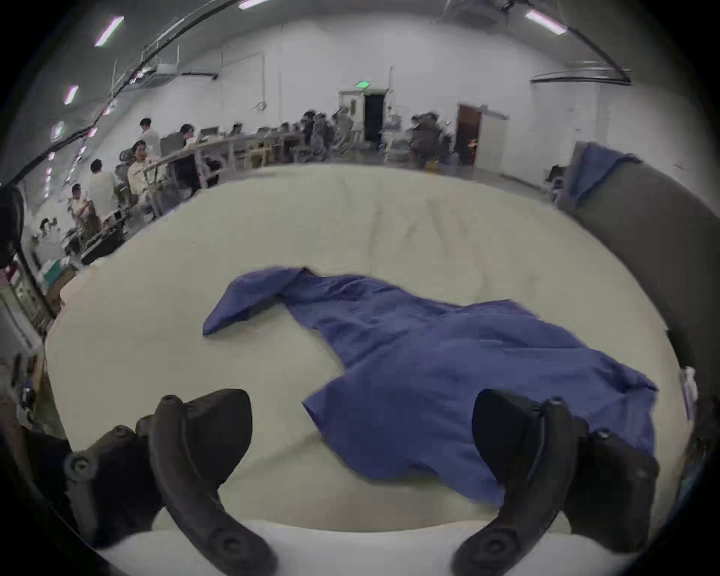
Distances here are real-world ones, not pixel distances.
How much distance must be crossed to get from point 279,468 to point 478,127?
7.634 metres

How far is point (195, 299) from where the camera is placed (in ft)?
0.828

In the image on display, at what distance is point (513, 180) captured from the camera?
5307mm

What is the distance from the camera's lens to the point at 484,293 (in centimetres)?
27.8

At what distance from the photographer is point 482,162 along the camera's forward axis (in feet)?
17.391

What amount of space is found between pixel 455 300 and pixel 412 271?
0.079 meters

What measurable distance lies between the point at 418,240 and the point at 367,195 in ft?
0.948

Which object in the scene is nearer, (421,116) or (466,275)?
(466,275)

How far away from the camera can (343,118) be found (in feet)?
9.438

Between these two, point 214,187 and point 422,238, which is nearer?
point 422,238

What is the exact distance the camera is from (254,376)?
17.8 centimetres

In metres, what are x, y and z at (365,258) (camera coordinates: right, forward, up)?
(0.008, 0.334, 0.048)

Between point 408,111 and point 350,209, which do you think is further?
point 408,111

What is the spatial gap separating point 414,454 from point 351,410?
6.1cm

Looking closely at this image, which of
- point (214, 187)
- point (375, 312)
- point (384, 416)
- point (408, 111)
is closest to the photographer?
point (384, 416)

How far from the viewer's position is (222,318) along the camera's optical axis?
8.46 inches

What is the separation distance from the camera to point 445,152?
338.2 centimetres

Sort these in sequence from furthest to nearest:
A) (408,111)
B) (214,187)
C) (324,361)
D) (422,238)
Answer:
(408,111) → (214,187) → (422,238) → (324,361)

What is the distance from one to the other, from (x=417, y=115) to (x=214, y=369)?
5.223 m

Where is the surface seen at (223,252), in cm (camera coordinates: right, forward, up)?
(-25.6, 34.5, 6.7)

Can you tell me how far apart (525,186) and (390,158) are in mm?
5059

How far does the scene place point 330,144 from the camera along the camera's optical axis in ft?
13.137

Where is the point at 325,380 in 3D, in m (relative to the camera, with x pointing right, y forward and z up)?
(-0.032, 0.182, -0.084)
